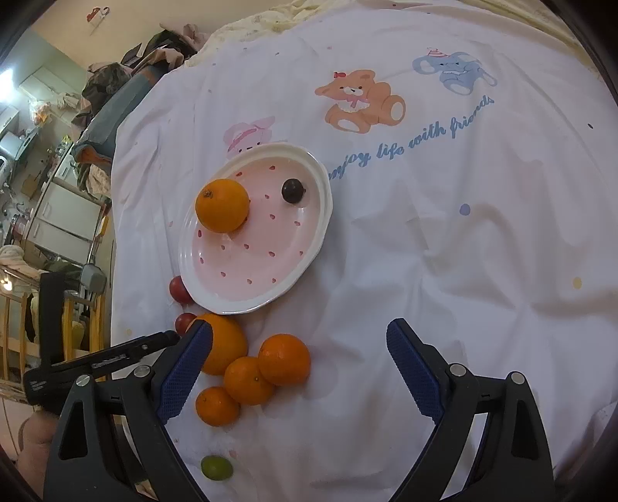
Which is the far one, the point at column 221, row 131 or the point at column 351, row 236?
point at column 221, row 131

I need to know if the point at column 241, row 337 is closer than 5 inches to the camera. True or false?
false

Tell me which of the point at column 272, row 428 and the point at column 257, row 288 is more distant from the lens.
point at column 257, row 288

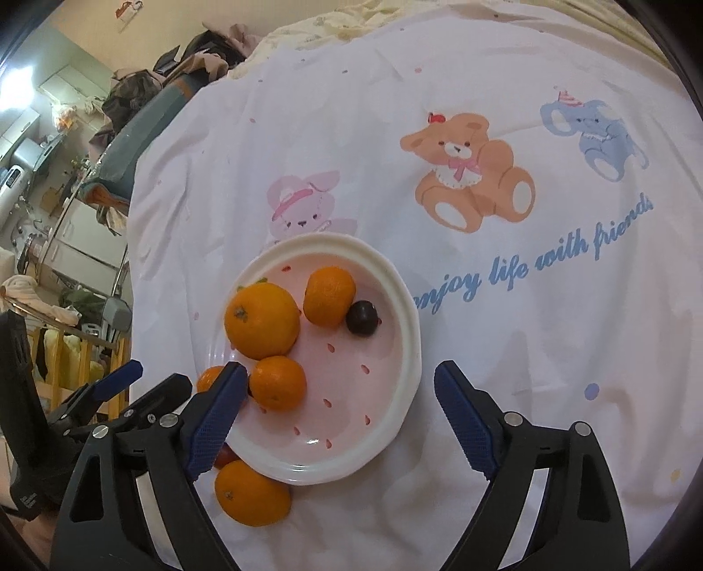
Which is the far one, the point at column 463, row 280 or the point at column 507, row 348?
point at column 463, row 280

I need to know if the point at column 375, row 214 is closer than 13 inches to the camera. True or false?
true

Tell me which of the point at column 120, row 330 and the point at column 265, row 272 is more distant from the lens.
point at column 120, row 330

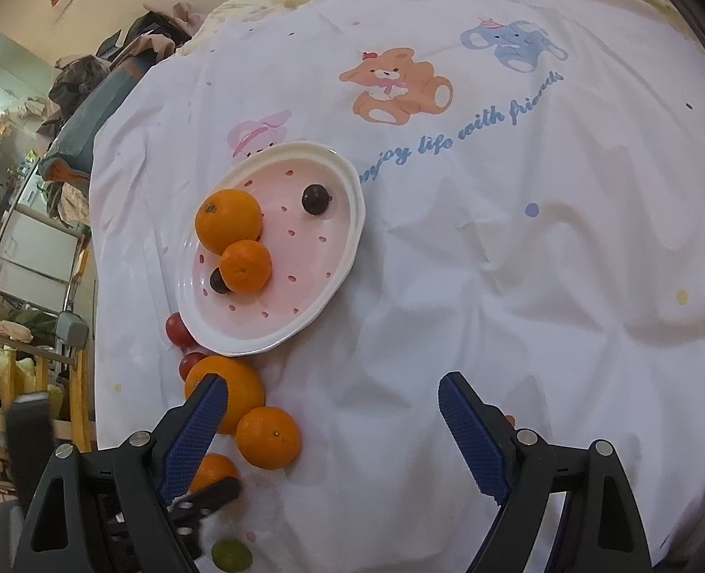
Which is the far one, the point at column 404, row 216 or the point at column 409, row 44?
point at column 409, row 44

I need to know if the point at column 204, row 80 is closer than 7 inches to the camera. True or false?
false

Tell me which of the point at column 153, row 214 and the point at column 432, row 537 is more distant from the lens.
point at column 153, row 214

